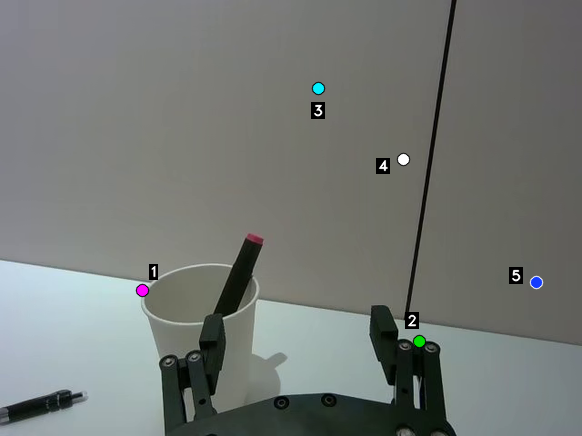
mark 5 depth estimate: 38.7 centimetres
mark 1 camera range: 48.3 centimetres
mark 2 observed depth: 41.2 centimetres
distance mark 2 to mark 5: 14.2 centimetres
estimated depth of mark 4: 37.3 centimetres
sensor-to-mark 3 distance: 36.5 centimetres
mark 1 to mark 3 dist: 34.6 centimetres
